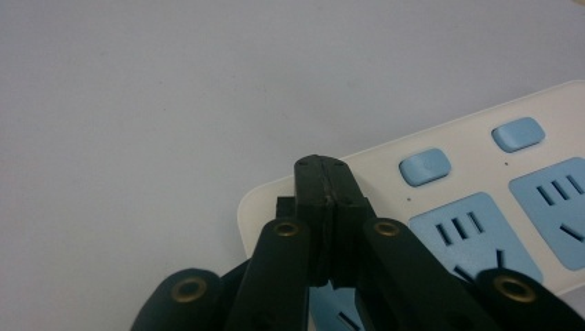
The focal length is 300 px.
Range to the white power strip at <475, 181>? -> Around 11.1 cm.
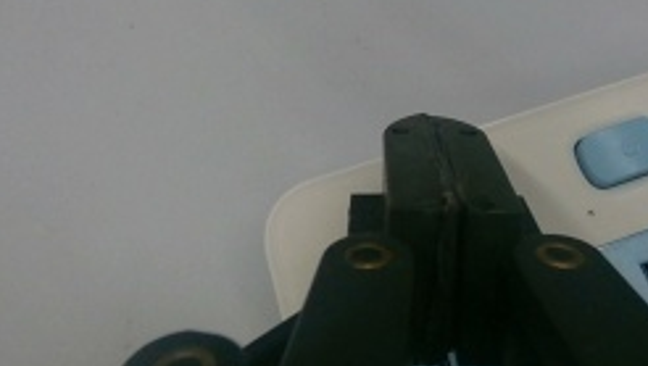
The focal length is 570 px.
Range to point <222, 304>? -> Around 14.1 cm.
